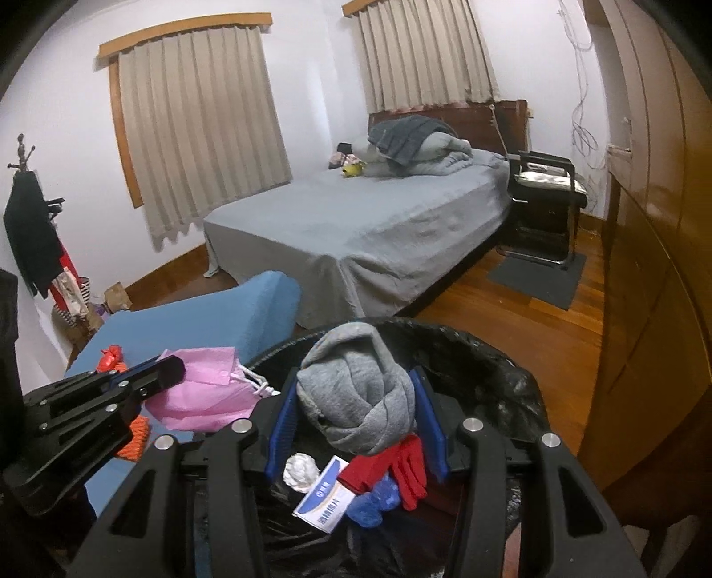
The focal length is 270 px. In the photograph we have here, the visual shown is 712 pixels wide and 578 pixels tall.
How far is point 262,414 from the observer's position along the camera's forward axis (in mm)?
83

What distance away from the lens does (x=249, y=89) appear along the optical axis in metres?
1.98

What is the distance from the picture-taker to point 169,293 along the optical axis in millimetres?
1955

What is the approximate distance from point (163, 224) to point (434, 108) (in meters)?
2.76

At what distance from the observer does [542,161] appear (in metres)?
1.10

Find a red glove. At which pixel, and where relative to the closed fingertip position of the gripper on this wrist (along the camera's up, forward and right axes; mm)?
(400, 466), offset (-160, 152, 51)

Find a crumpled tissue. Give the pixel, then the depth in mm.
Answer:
[300,471], 303 mm

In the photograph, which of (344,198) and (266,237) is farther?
(344,198)

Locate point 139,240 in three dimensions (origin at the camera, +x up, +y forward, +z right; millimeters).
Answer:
(574, 1883, -2011)

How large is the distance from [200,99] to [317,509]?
116.46 inches

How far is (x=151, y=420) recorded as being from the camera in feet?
0.89

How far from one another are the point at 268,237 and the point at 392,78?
241.5cm

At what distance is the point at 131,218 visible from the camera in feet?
5.75

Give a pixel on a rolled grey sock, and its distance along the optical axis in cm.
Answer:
[356,391], 9.7 cm

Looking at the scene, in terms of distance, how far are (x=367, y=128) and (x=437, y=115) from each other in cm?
96.8

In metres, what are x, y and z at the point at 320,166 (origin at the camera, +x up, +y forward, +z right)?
(1.661, 3.019, -0.439)

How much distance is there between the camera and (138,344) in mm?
435

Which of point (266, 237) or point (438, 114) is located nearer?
point (266, 237)

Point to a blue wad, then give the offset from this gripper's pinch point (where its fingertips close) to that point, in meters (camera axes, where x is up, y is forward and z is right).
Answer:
[374,497], offset (-0.190, 0.127, 0.019)

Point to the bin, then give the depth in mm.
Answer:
[511, 391], 211 mm

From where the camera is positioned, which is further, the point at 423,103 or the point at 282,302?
the point at 423,103

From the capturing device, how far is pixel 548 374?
0.77 meters

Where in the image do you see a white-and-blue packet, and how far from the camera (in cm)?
[324,497], 27.5 cm
